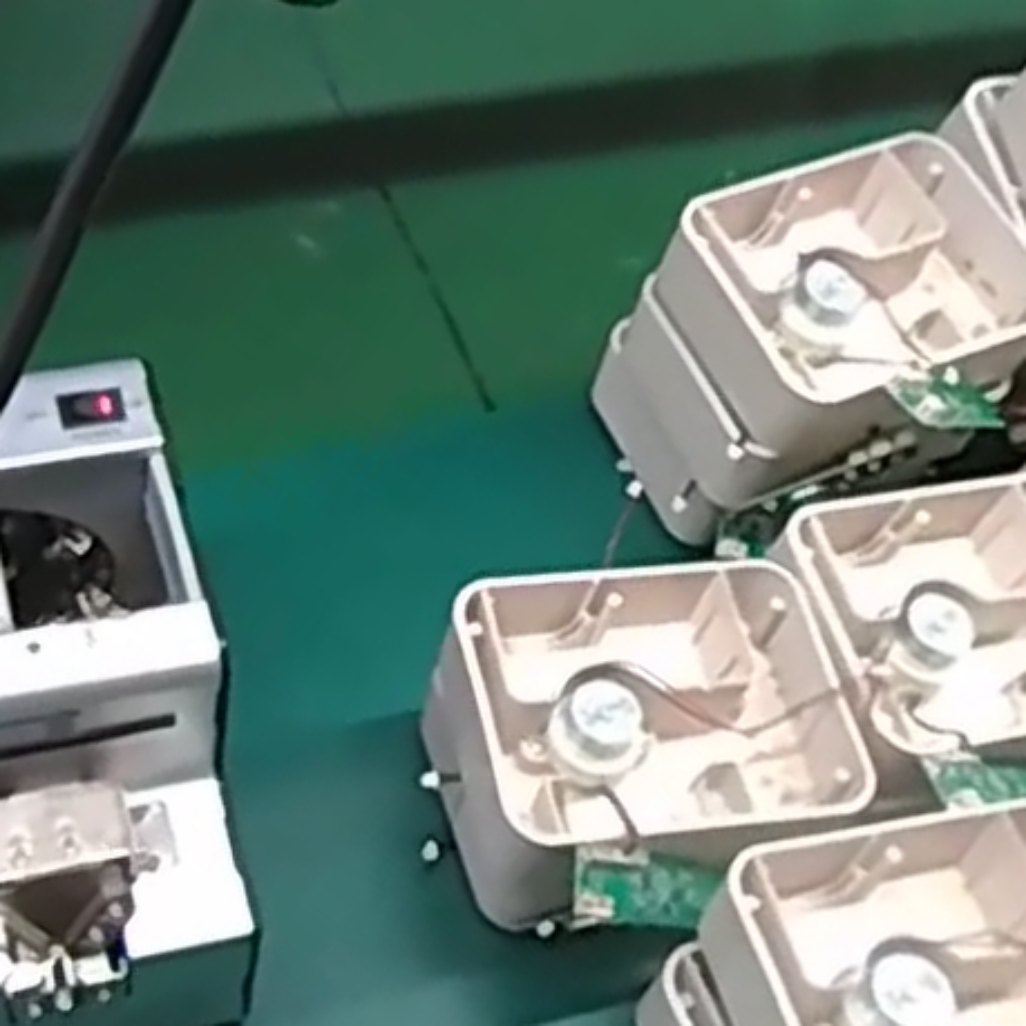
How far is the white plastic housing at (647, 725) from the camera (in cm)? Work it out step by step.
Endpoints: (424, 751), (869, 751)
Physical size ≈ 15.9 cm
Apparent size = 869 - 424 = 445 px
Focal length ≈ 1600 px
Depth = focal length * physical size / apparent size = 1600 * 15.9 / 445 = 57.2 cm
